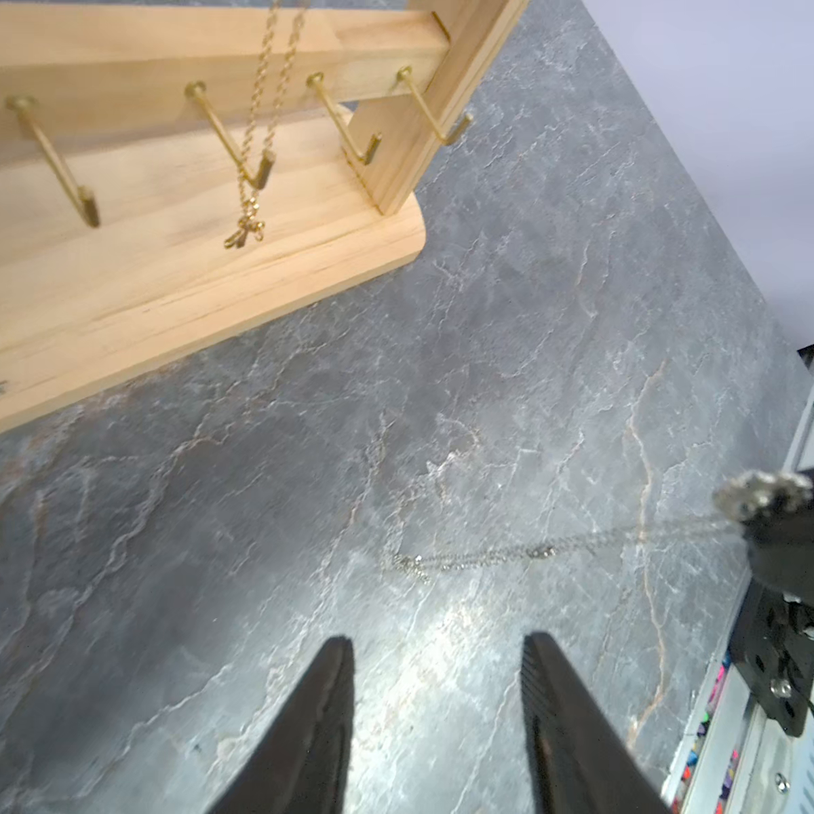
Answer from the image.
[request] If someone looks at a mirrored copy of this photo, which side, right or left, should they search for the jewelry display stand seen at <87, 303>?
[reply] Right.
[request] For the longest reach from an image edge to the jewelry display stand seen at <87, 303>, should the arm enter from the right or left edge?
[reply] Right.
